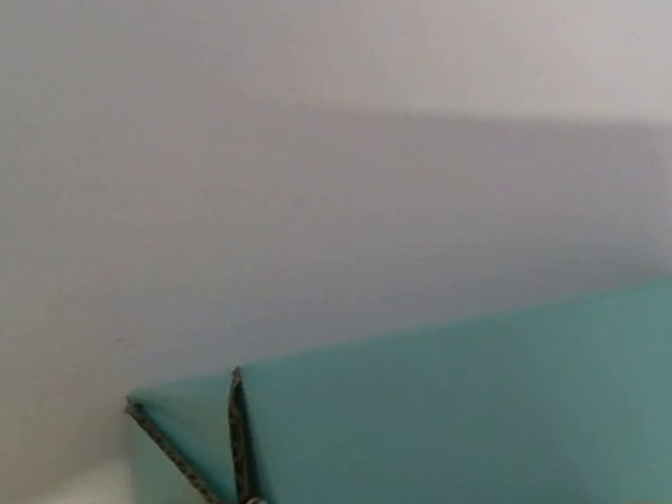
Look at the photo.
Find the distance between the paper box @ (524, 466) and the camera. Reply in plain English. I'd estimate 8.8 cm.
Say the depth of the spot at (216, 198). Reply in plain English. Its depth is about 11.3 cm.
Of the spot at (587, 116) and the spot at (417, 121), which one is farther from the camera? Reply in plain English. The spot at (587, 116), by depth.
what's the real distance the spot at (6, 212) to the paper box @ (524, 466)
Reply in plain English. 7.8 cm or so.
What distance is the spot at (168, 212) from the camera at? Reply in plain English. 10.9 cm.
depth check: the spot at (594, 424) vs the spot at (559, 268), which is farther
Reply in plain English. The spot at (559, 268) is farther.
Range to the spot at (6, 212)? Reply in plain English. It's about 9.7 cm away.
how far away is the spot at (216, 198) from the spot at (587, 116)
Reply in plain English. My estimate is 9.1 cm.
